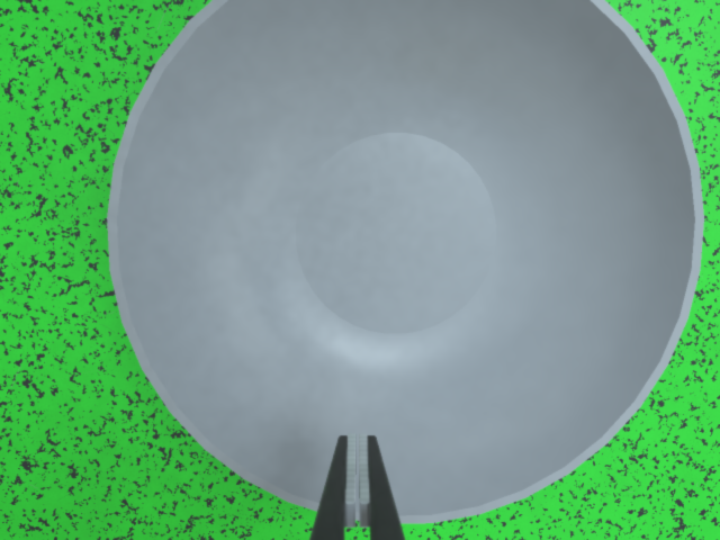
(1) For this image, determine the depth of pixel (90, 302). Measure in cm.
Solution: 22.8 cm
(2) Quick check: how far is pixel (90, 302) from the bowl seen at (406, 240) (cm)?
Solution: 13.1 cm
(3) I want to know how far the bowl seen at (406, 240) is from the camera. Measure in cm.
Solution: 22.6 cm
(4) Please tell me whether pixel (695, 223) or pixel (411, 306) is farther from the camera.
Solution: pixel (411, 306)
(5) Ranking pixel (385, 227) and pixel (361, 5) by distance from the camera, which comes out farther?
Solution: pixel (385, 227)
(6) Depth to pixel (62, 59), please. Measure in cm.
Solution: 21.6 cm
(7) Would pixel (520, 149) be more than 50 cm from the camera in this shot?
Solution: nope
